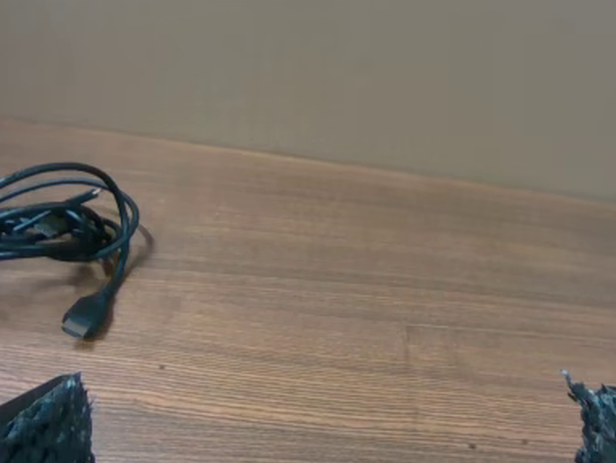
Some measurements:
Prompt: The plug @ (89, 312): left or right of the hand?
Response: Left.

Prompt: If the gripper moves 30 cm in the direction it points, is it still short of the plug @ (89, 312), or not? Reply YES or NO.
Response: NO.

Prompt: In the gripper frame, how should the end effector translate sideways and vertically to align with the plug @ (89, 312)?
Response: 16.3 cm left; 12.5 cm down.

